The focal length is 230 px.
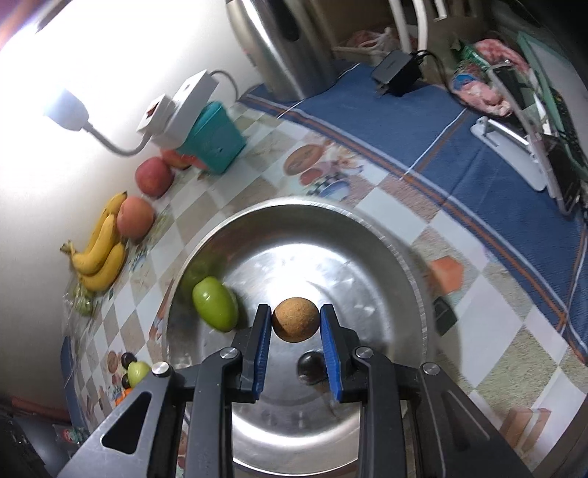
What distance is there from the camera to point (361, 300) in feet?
0.537

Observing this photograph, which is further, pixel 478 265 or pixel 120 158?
pixel 120 158

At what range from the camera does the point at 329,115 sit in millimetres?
260

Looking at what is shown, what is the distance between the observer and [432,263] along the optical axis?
151 mm

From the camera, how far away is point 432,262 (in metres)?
0.151

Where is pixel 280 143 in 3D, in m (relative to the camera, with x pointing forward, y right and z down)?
(0.270, -0.017, -0.143)

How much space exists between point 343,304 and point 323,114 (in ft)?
0.812

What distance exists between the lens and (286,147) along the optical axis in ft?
0.856

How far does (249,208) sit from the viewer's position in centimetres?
20.0

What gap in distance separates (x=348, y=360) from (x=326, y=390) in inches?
3.79

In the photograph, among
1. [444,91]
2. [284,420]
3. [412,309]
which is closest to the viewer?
[412,309]

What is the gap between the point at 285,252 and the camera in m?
0.204

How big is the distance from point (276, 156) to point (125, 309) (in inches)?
12.84

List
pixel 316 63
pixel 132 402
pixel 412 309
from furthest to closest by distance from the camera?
pixel 316 63, pixel 412 309, pixel 132 402

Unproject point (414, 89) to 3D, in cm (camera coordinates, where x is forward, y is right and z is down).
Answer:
(22.6, 17.5, -23.4)

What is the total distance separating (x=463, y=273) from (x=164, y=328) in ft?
0.892

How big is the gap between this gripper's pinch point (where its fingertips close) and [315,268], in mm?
66

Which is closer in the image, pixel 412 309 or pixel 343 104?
pixel 412 309

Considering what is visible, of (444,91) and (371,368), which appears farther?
(444,91)

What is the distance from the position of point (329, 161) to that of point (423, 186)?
102 mm

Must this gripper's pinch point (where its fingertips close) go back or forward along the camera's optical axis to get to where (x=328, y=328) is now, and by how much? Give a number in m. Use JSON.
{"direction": "back", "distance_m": 0.033}

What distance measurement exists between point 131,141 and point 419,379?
0.516m

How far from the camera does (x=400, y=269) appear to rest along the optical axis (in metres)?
0.135

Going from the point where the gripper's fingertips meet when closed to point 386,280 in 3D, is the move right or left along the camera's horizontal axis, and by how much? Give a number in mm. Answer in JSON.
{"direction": "right", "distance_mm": 66}

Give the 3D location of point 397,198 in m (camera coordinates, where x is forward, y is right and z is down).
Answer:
(0.181, 0.093, -0.048)

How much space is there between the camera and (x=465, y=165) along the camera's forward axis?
0.536 feet

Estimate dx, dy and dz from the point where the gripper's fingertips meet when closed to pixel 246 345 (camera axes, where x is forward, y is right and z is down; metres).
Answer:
(-0.043, -0.020, 0.002)
